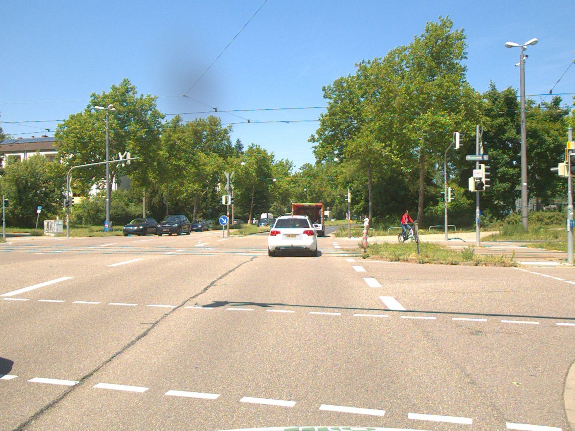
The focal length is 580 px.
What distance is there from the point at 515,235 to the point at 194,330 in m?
31.6

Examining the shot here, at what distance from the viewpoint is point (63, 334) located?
7.51 metres

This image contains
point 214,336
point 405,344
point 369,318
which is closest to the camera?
point 405,344

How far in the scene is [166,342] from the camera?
272 inches

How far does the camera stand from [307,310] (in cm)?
904

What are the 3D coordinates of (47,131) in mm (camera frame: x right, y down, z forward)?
(-11700, -3904, 28475)

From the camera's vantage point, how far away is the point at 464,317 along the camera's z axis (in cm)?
828

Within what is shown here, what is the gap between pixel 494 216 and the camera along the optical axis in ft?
150

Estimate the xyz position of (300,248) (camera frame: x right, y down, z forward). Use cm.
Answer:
(44, 106, 1964)

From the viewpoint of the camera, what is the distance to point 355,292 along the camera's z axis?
1091cm

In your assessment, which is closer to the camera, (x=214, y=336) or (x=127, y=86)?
(x=214, y=336)

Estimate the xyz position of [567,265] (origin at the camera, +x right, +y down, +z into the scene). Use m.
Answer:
(7.81, 1.33, 16.05)

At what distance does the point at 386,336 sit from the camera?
7.25m

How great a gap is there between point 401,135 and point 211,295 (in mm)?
36650

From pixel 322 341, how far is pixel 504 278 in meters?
7.17

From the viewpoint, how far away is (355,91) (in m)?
52.1

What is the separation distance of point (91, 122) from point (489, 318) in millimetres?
53401

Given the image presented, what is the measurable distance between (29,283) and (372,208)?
2190 inches

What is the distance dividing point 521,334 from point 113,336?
507cm

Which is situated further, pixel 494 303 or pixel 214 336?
pixel 494 303

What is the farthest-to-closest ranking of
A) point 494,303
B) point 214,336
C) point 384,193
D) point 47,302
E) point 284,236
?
1. point 384,193
2. point 284,236
3. point 47,302
4. point 494,303
5. point 214,336

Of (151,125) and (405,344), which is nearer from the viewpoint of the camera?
(405,344)

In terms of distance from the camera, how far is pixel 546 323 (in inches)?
308
